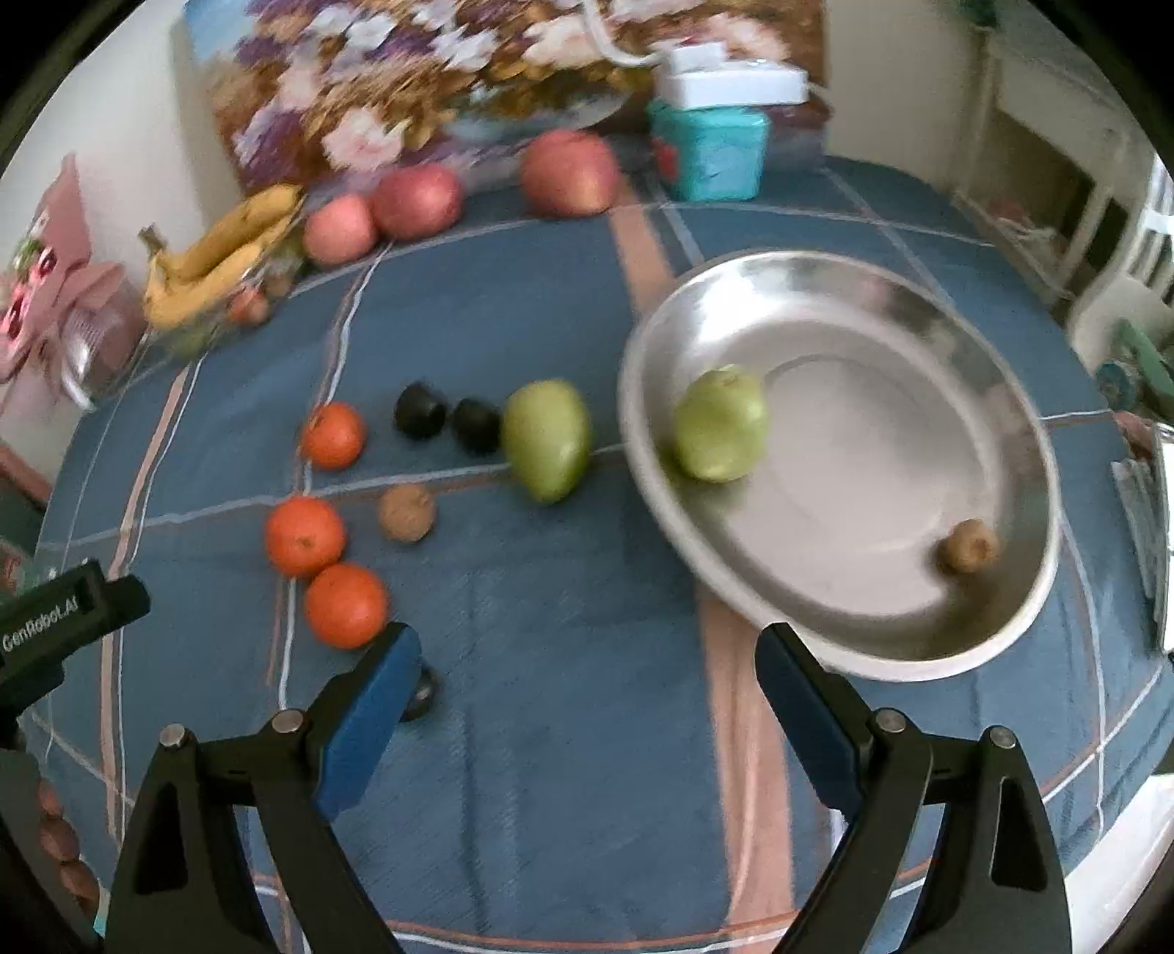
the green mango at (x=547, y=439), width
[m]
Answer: 0.037 m.
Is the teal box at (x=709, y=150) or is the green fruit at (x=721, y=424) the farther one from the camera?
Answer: The teal box.
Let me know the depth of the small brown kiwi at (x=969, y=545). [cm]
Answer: 14.0 cm.
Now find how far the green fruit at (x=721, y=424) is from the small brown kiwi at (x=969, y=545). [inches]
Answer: 5.0 in.
